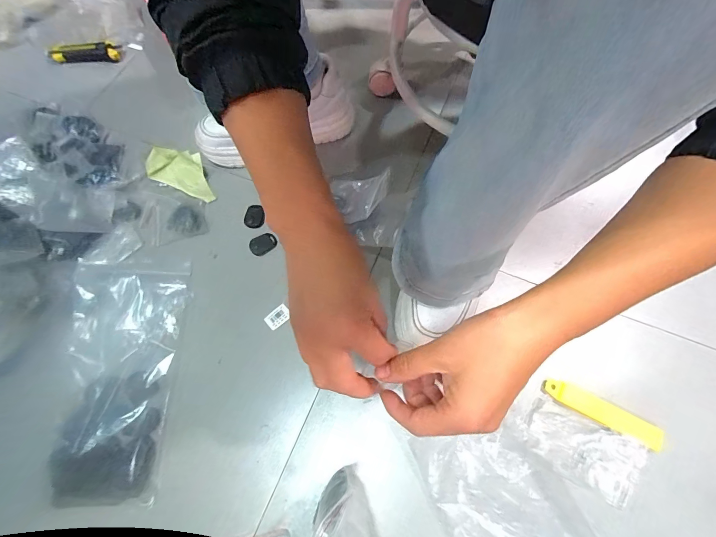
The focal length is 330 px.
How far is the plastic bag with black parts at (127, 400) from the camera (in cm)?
40.5
